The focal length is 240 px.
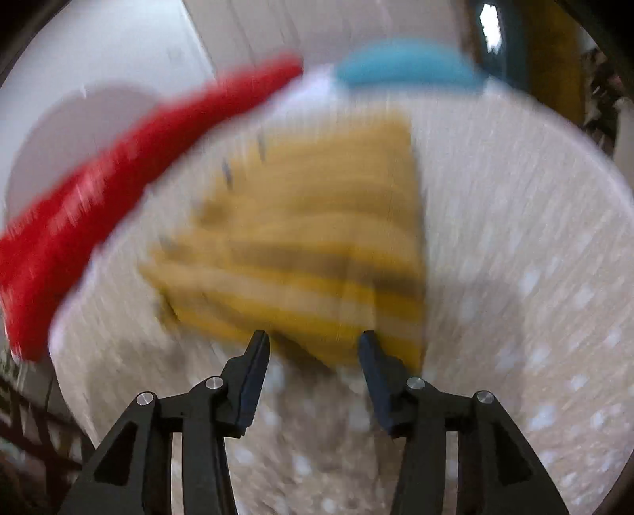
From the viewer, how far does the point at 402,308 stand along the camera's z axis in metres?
0.110

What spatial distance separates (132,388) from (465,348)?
262 millimetres

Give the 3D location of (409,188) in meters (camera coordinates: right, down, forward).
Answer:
(0.061, -0.053, 0.141)

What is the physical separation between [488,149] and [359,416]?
0.331m

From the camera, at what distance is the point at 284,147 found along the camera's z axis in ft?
0.668

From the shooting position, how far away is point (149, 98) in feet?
3.437

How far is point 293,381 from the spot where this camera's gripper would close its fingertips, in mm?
31

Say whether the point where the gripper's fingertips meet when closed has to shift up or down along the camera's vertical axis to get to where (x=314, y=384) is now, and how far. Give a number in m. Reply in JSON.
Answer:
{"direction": "down", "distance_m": 0.028}

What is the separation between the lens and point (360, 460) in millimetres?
95

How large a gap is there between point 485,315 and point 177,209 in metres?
0.420

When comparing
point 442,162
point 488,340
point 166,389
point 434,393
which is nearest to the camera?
point 434,393

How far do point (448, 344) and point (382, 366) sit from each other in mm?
62

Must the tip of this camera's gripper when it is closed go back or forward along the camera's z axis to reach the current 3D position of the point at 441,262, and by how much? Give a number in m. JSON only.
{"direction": "forward", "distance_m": 0.025}

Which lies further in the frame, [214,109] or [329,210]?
[214,109]

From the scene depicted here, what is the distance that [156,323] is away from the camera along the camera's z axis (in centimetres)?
20.1

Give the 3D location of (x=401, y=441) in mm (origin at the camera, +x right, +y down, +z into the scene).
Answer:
(45, 86, 96)

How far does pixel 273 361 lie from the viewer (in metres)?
0.145

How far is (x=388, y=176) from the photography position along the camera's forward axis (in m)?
0.140

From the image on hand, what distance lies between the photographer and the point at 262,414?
0.406ft

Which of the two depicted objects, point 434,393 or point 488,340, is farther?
point 488,340

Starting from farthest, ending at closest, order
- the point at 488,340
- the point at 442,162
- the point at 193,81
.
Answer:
1. the point at 193,81
2. the point at 442,162
3. the point at 488,340

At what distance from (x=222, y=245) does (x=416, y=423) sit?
140mm

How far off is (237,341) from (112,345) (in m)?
0.190

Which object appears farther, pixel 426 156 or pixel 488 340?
pixel 426 156

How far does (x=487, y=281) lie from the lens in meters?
0.134

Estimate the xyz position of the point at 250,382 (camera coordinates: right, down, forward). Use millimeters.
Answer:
(-23, 41, 81)

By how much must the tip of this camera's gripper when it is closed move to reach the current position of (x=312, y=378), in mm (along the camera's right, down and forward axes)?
(-1, 25, 2)
